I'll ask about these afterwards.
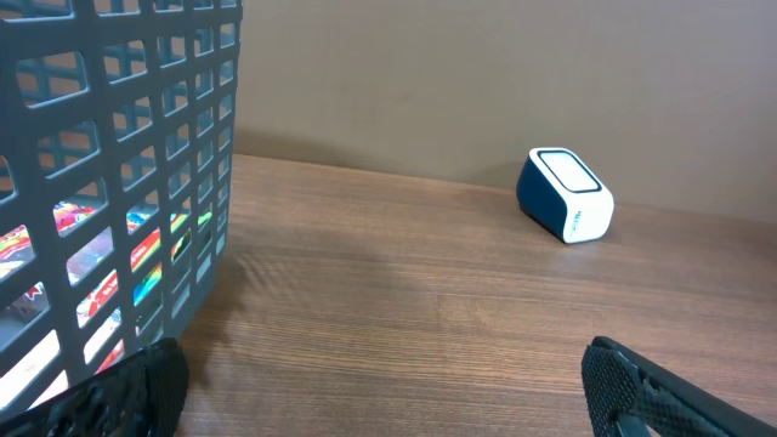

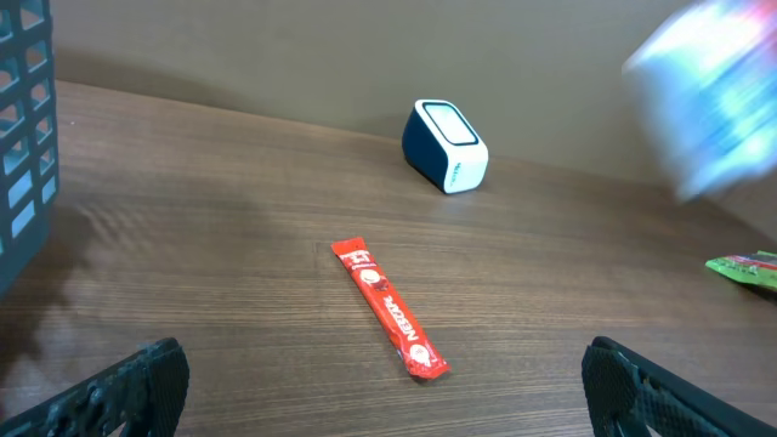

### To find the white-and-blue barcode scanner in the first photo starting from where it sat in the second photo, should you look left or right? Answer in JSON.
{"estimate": "right"}

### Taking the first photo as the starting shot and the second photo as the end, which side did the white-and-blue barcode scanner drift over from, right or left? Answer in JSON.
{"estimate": "right"}

